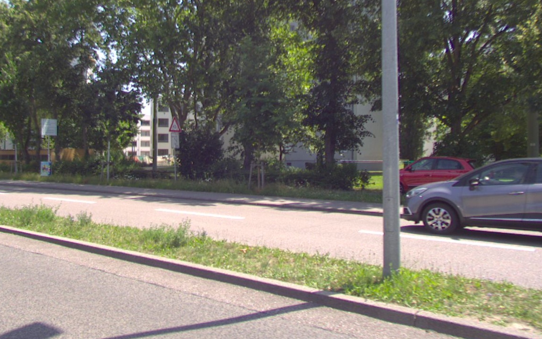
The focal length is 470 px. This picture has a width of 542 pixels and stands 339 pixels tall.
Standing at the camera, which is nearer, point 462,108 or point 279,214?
point 279,214

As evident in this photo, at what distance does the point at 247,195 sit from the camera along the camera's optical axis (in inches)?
712

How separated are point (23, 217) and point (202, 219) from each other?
12.6 ft

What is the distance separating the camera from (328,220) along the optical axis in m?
11.6

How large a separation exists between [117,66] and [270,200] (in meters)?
17.7

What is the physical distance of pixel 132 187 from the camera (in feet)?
69.8

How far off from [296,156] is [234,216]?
44641 millimetres

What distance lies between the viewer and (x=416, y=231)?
9997 mm

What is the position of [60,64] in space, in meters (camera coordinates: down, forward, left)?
(-6.98, 30.60, 14.41)

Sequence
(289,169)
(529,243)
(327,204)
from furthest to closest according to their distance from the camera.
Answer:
(289,169) → (327,204) → (529,243)

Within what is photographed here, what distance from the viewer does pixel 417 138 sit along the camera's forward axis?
52.8 m

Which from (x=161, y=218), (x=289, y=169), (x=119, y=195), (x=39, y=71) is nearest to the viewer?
(x=161, y=218)

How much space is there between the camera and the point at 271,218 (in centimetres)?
1144

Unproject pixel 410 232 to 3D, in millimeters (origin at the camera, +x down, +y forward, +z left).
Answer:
(1183, 9741, -2689)

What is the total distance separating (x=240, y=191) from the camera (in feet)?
62.8

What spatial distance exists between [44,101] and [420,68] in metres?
29.7

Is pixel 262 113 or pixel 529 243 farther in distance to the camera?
pixel 262 113

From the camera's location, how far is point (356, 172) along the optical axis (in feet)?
71.6

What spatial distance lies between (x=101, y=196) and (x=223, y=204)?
16.9 feet

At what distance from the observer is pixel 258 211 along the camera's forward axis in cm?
1322

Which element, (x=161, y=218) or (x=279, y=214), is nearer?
(x=161, y=218)

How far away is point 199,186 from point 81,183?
7735 mm

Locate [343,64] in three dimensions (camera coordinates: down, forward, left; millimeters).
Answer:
(-4623, 21735, -3230)
